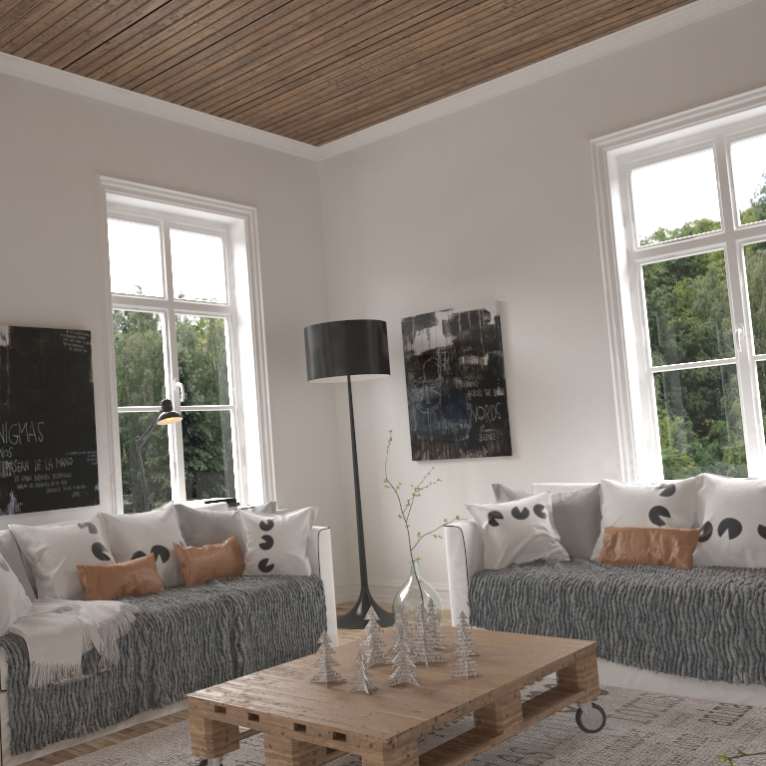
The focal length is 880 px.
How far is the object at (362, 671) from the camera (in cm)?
263.9
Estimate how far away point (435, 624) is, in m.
3.077
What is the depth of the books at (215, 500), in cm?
520.2
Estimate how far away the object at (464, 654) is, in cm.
272.0
